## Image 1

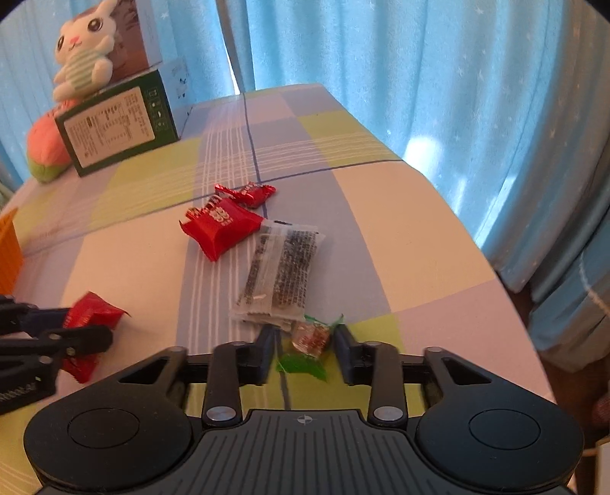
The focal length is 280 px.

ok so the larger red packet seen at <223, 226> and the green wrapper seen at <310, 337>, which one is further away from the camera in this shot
larger red packet
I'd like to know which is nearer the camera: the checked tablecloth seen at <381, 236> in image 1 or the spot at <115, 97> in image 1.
checked tablecloth seen at <381, 236> in image 1
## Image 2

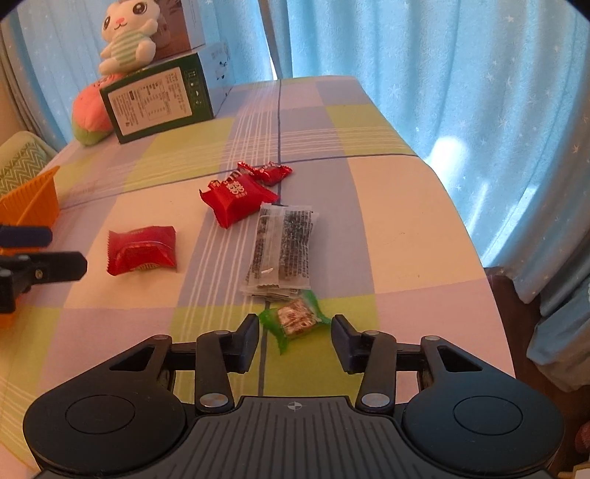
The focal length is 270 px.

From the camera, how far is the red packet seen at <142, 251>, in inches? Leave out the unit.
8.2
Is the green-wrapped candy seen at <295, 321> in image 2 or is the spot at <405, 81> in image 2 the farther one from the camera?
spot at <405, 81> in image 2
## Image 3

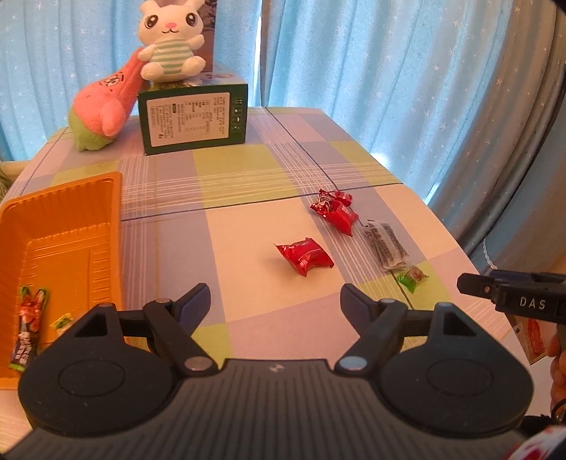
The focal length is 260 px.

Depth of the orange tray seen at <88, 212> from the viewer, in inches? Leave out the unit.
11.9
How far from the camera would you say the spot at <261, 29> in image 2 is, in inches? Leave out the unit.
19.1
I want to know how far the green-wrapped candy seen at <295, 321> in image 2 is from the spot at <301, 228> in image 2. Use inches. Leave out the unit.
3.0
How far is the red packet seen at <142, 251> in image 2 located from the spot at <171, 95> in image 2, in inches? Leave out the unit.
12.9
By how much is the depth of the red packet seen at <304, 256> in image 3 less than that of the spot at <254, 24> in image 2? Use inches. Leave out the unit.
7.1
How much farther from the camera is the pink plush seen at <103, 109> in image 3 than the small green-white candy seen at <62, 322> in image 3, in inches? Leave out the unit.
8.0
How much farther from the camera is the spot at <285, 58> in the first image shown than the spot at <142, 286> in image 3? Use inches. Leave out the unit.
11.8
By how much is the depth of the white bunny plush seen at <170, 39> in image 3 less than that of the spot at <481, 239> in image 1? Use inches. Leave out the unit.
22.2
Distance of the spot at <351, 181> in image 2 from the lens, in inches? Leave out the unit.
10.7
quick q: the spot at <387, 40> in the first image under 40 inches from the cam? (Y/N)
Y
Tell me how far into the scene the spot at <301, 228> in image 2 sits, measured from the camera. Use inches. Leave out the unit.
8.4
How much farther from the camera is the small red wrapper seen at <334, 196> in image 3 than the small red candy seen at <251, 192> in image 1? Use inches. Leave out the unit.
6.2
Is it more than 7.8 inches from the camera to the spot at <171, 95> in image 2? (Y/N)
Y
